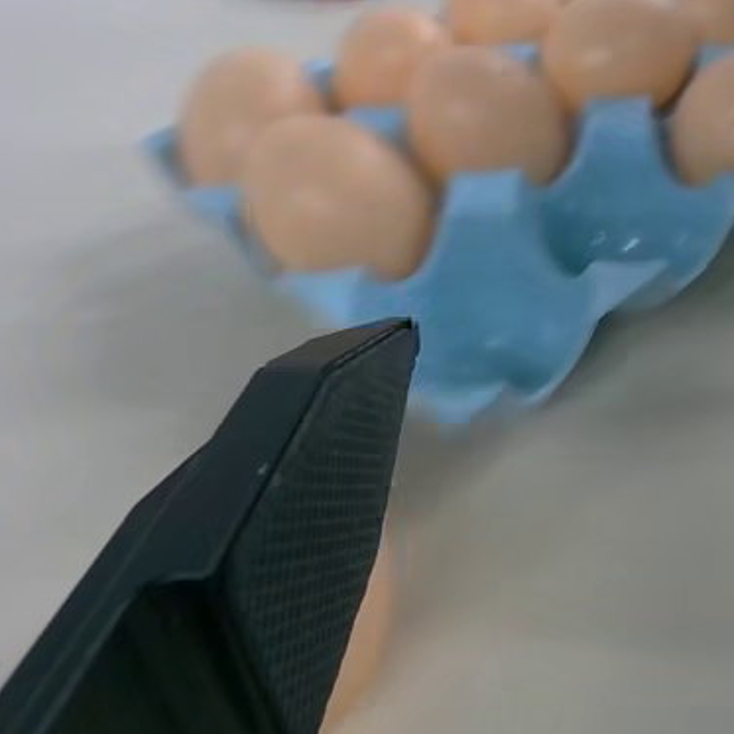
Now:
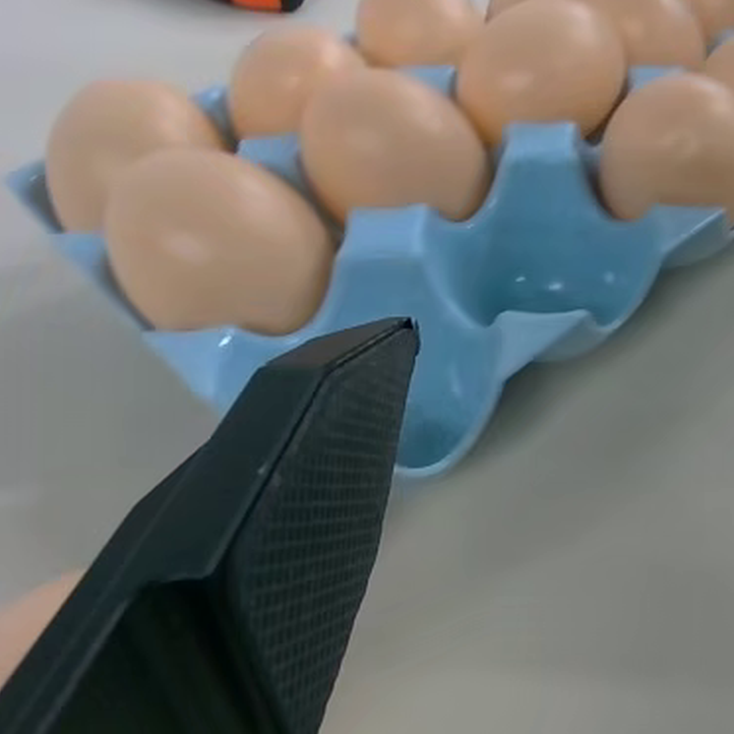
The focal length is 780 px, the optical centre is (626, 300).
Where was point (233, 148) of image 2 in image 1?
[341, 116]
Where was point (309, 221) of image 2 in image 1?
[414, 182]
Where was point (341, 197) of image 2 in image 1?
[442, 161]
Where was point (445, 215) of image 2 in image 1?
[534, 178]
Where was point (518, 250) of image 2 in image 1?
[596, 213]
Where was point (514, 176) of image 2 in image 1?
[595, 144]
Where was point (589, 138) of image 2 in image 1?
[662, 110]
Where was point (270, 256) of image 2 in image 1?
[382, 212]
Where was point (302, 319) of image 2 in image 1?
[409, 269]
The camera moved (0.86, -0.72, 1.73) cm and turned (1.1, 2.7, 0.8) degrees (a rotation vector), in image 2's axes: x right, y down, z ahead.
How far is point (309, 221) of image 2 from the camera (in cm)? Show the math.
In image 1: (414, 182)
Lens distortion: small
Without the rotation = (414, 182) rotated by (-1.1, -2.7, -0.8) degrees = (373, 199)
Disparity in x = 373 − 309 = 64 px
Pixels from centre = 373 − 626 = -253 px
Depth = (focal length × move right − pixels from centre × move ahead) ÷ disparity = (780 × 0.86 − (-253) × 1.73) ÷ 64 = (670.8 − (-437.69)) ÷ 64 = 1108.49 ÷ 64 = 17.3 cm
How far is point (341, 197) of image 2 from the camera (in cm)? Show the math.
In image 1: (442, 161)
Lens distortion: small
Without the rotation = (442, 161) rotated by (-1.1, -2.7, -0.8) degrees = (402, 178)
Disparity in x = 402 − 341 = 61 px
Pixels from centre = 402 − 626 = -224 px
Depth = (focal length × move right − pixels from centre × move ahead) ÷ disparity = (780 × 0.86 − (-224) × 1.73) ÷ 61 = (670.8 − (-387.52)) ÷ 61 = 1058.32 ÷ 61 = 17.3 cm
